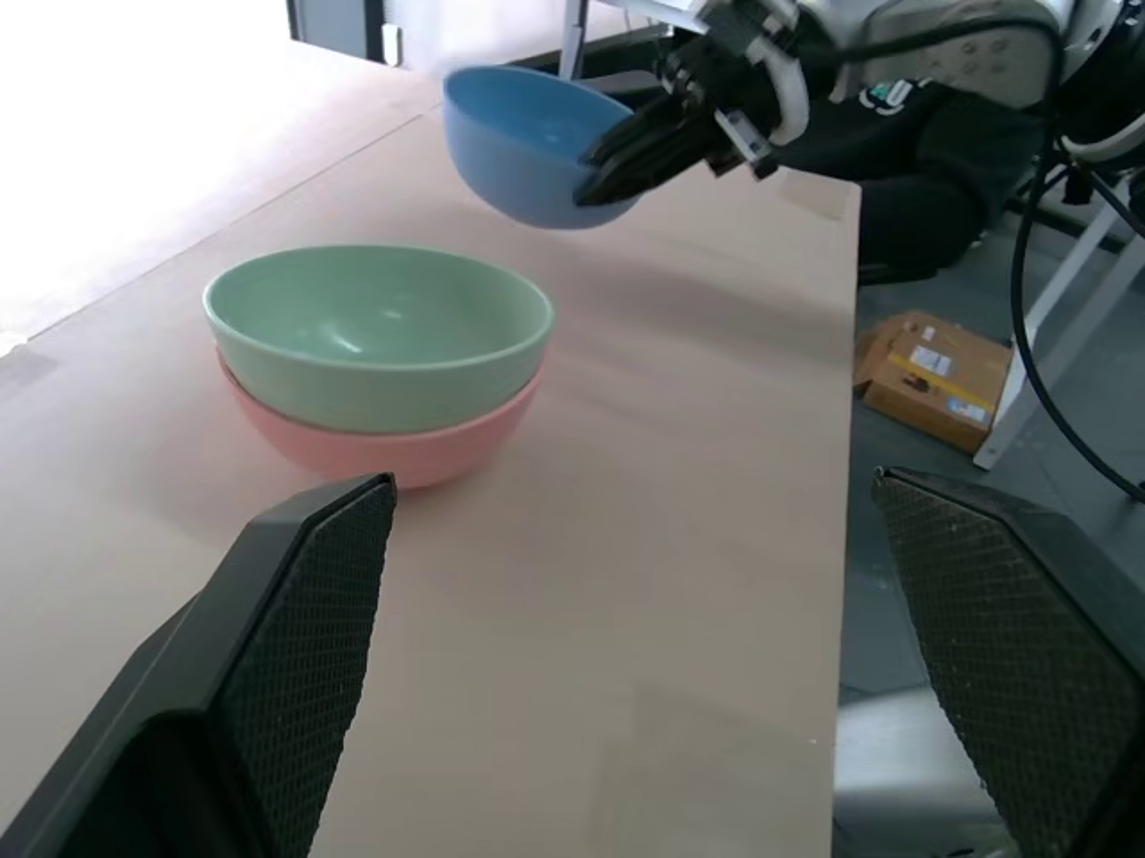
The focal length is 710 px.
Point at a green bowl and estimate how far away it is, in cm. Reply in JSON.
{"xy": [378, 333], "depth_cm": 32.5}
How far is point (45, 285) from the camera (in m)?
0.377
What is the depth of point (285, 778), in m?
0.065
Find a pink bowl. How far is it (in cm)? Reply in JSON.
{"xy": [385, 442], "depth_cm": 24.5}
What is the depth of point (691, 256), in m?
0.491
